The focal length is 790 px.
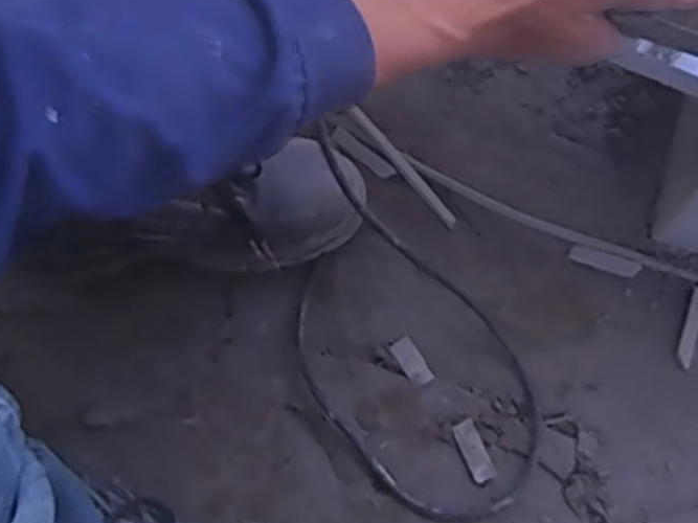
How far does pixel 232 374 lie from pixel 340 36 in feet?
1.131

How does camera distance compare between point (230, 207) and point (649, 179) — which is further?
point (649, 179)

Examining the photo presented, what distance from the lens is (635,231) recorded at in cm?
68.5

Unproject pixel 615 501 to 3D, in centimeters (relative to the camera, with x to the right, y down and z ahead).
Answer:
(20.0, 18.0, 59.4)

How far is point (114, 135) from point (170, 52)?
0.042 metres

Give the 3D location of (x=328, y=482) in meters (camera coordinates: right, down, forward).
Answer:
(-0.015, 0.161, 0.588)

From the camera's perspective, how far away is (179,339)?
0.624 meters

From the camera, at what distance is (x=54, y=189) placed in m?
0.282

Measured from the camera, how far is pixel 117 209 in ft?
1.018

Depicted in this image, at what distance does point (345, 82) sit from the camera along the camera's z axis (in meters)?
0.345

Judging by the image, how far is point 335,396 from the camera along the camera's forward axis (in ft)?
2.010

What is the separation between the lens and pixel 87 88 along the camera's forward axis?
282mm

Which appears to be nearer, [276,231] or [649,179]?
[276,231]

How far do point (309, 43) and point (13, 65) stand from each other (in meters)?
0.117

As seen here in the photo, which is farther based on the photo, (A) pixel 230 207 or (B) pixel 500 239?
(B) pixel 500 239

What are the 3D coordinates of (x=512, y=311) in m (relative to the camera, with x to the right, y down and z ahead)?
(0.133, 0.040, 0.642)

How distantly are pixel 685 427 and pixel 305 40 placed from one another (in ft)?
1.468

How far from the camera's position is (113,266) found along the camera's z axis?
632 mm

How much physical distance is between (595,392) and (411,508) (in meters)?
0.168

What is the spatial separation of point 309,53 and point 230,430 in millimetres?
347

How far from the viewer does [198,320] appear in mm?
636
